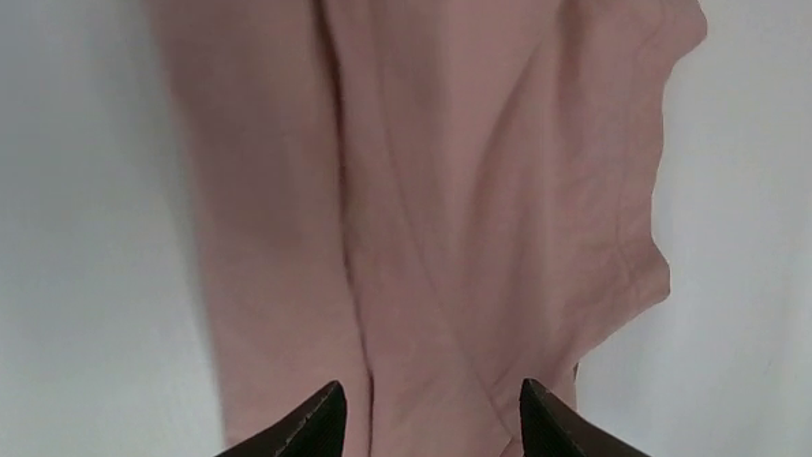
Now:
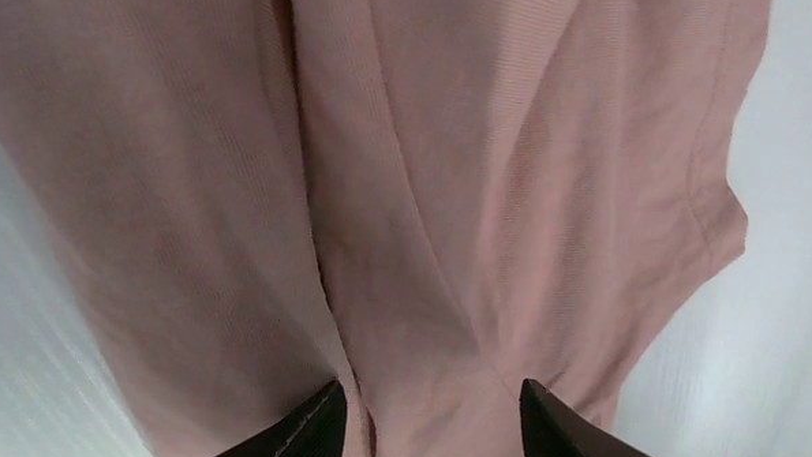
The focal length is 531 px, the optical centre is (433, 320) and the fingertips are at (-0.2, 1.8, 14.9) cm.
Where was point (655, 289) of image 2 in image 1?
[590, 308]
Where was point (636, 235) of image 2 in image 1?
[572, 265]
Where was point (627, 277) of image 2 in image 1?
[566, 296]
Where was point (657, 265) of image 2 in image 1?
[591, 291]
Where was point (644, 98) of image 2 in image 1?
[569, 169]
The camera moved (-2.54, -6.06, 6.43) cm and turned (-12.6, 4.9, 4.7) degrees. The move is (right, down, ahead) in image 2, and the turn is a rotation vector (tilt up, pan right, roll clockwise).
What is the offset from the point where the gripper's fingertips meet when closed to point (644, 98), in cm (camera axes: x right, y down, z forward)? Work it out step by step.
In image 1: (569, 169)
Lens distortion: small
Corrected for the turn = (569, 169) rotated by (12.6, -4.9, -4.7) degrees = (513, 26)
Parallax in x = 513 - 644 = -131 px
Pixels from centre = 513 - 433 = 80 px
Depth = (focal length * move right - pixels from centre * move ahead) / parallax = (531 * (-2.54) - 80 * 6.43) / (-131) = (-1348.74 - 514.4) / (-131) = -1863.14 / (-131) = 14.2 cm
Right of the camera = (x - centre x) * depth / focal length = (644 - 433) * 14.2 / 531 = 5.6 cm
Down from the camera = (y - centre y) * depth / focal length = (98 - 320) * 14.2 / 531 = -5.9 cm
Offset = (right, down, depth) - fingertips = (5.6, -5.9, 14.2) - (-0.2, 1.8, 14.9) = (5.8, -7.7, -0.7) cm
Is that point where the fingertips would close? no
